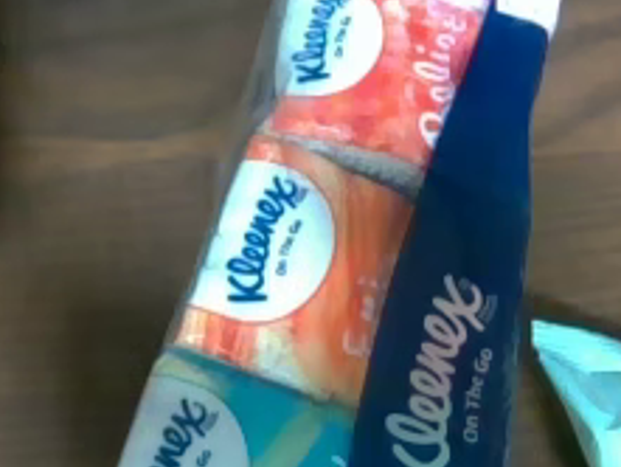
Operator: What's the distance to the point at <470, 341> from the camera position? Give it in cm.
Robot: Depth: 19.4 centimetres.
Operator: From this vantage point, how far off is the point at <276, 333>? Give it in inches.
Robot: 7.4 inches.
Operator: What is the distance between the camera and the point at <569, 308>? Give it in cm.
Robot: Close to 27.0 centimetres.
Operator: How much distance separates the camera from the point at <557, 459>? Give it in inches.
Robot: Estimated at 9.8 inches.
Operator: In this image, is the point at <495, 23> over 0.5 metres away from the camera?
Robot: No
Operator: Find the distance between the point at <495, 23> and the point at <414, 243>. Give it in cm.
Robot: They're about 6.3 centimetres apart.
